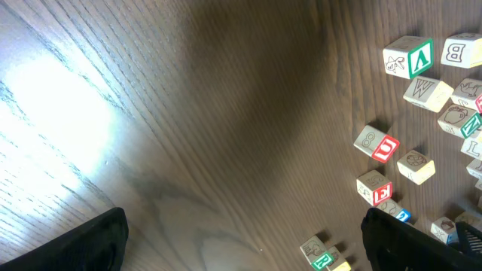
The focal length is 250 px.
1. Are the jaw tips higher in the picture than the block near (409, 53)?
no
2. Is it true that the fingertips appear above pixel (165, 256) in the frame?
yes
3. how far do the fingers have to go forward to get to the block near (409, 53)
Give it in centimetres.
17.3
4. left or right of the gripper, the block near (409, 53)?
right
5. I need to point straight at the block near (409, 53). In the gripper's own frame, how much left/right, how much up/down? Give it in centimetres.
right by 16.0; up by 4.2
